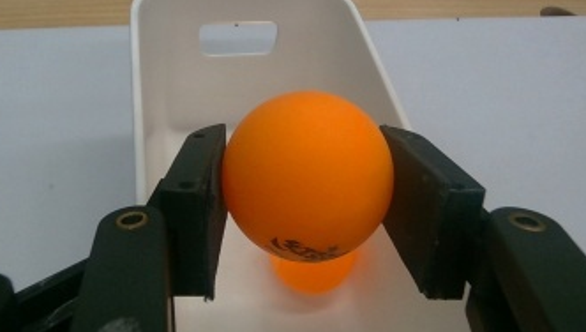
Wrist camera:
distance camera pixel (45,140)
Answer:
It's roughly 0.220m from the lens.
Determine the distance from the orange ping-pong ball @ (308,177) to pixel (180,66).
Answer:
Roughly 0.157m in a straight line.
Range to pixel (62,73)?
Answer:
It's about 0.248m away.
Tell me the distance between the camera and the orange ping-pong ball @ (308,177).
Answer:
It's 0.069m away.
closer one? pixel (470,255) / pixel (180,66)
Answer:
It looks like pixel (470,255) is nearer.
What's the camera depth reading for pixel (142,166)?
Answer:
About 0.115m.
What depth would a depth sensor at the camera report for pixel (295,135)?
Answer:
Maybe 0.071m.
